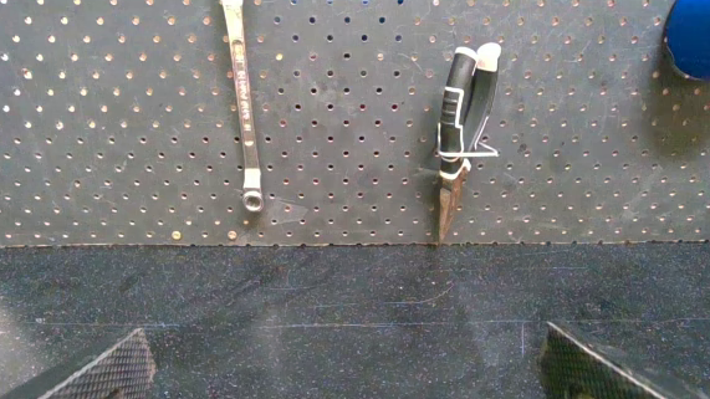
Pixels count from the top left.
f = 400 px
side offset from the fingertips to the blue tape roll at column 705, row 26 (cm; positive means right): 23.9
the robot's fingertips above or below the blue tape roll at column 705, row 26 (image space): below
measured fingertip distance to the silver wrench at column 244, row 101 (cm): 25.4
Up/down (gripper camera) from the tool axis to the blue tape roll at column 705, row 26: up
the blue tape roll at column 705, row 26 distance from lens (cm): 27.5
